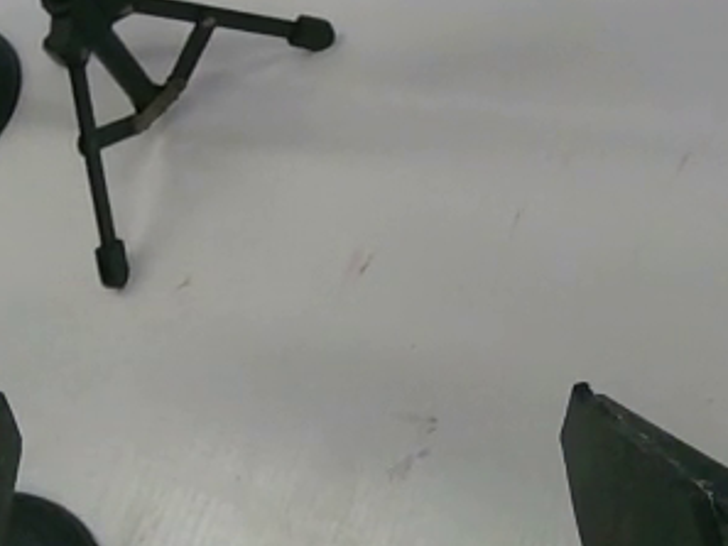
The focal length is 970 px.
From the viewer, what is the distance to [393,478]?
1.225 feet

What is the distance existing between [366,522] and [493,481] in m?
0.05

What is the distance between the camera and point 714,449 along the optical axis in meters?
0.35

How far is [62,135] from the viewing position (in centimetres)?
50.1

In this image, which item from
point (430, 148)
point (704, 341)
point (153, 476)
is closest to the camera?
point (704, 341)

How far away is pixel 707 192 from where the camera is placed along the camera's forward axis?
39.0 cm

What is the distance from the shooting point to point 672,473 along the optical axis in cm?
10.7

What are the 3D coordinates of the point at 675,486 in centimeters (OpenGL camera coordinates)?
(3.3, -2.3, -10.4)

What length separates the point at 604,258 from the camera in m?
0.39

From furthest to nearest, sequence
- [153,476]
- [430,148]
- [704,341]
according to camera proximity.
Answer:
[430,148], [153,476], [704,341]

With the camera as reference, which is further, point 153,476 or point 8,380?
point 8,380

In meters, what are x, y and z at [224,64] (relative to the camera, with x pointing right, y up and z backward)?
(-0.072, 0.106, -0.491)

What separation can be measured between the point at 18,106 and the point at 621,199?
324 millimetres

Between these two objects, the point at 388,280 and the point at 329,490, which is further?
the point at 388,280

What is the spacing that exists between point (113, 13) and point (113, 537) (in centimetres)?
22.2

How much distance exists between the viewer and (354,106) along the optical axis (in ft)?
1.50

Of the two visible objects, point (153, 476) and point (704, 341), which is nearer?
point (704, 341)

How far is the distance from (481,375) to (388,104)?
5.62 inches

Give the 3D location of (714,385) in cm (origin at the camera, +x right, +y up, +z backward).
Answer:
(12.8, -4.1, -35.6)

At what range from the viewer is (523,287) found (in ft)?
1.29

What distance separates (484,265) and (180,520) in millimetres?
163

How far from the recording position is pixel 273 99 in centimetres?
47.3

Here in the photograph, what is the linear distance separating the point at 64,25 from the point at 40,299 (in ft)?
0.44
